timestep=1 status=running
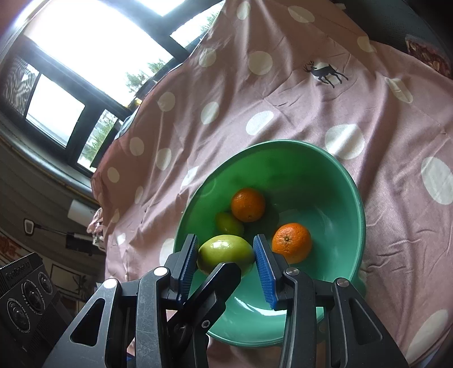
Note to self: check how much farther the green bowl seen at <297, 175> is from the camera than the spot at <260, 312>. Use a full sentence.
Taking the spot at <260, 312> as the reference, the green bowl seen at <297, 175> is farther away by 3.6 cm.
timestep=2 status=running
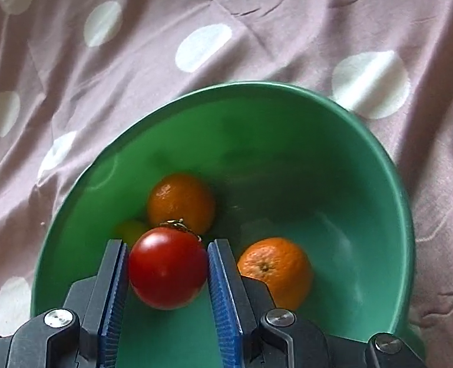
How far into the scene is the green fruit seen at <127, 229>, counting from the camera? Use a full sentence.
Looking through the camera, the green fruit seen at <127, 229> is about 24.3 cm away.
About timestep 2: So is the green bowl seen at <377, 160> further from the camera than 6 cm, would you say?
Yep.
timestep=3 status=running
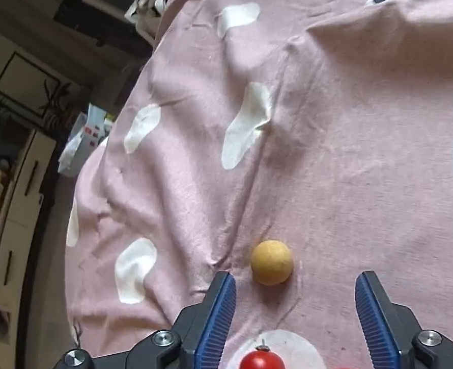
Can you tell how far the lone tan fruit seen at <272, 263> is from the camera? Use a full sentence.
The estimated depth of the lone tan fruit seen at <272, 263> from the camera is 17.8 cm.
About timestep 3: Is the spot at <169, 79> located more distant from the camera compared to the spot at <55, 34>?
Nope.
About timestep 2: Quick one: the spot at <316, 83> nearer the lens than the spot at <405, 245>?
Nope.
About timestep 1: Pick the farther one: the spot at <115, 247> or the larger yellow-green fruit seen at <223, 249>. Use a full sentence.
Depth comparison of the spot at <115, 247> and the larger yellow-green fruit seen at <223, 249>: the farther is the spot at <115, 247>.
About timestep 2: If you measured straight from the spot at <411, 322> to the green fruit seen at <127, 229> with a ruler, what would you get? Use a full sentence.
The distance from the spot at <411, 322> to the green fruit seen at <127, 229> is 19.0 cm.
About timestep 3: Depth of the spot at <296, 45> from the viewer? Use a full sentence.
The distance between the lens and the spot at <296, 45> is 21.8 cm.
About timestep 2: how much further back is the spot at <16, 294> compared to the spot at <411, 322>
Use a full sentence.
Relative to the spot at <411, 322>, the spot at <16, 294> is further back by 13.9 cm.
